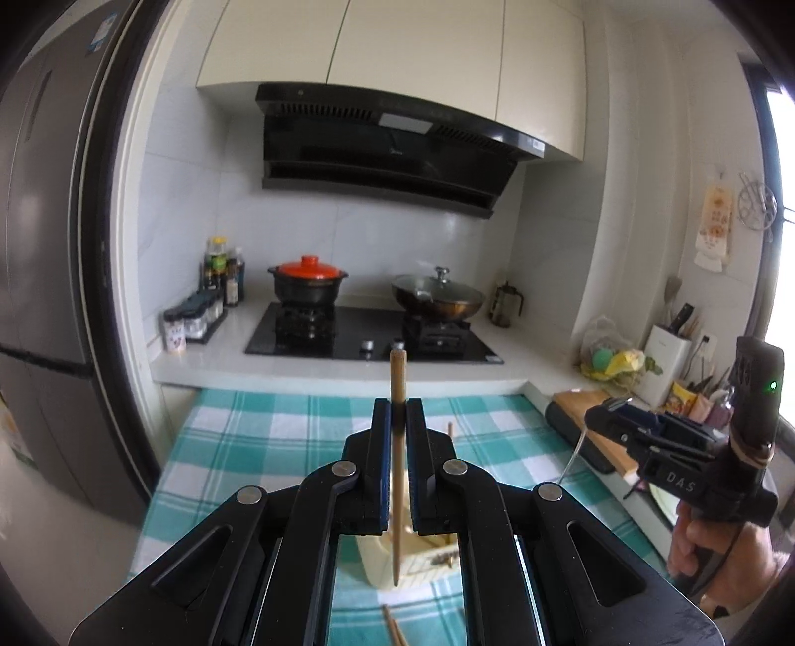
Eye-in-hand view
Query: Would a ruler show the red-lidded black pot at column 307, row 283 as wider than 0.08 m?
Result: yep
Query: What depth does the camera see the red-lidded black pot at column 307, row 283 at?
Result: ~84 cm
